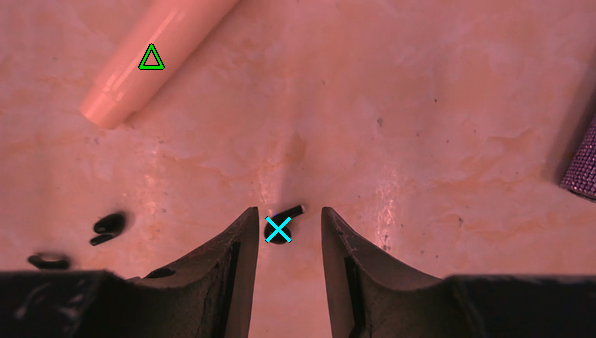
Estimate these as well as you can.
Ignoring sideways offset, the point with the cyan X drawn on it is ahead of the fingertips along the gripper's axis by 2.2 centimeters.
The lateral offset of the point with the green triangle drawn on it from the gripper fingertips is 8.0 centimeters left.
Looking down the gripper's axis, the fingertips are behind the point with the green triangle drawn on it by 8.3 centimeters.
